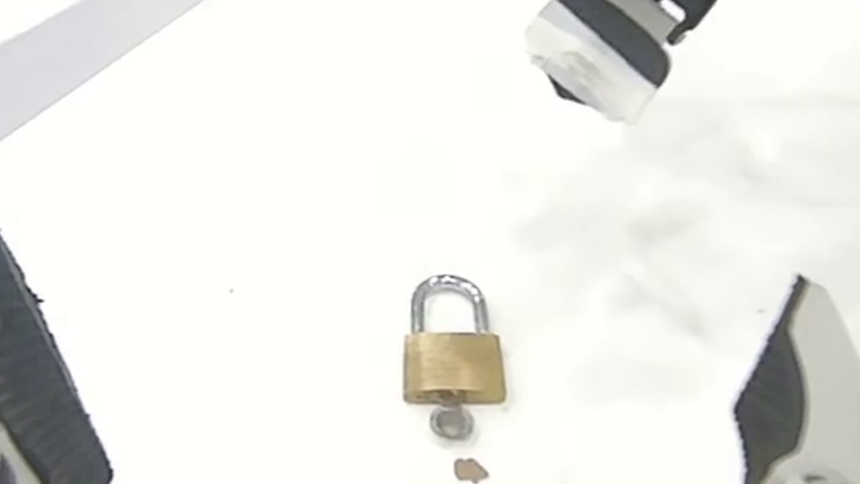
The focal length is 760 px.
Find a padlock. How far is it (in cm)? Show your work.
Position in the image: (449, 368)
Opposite edges: (407, 340), (498, 340)
Size in pixels = 498 - 407 = 91 px
Actual size ~ 4.1 cm
Depth = focal length * actual size / size in pixels = 760 * 4.1 / 91 = 34.2 cm
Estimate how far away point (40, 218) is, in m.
0.42
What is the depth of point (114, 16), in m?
1.94
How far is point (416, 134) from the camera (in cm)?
48.2
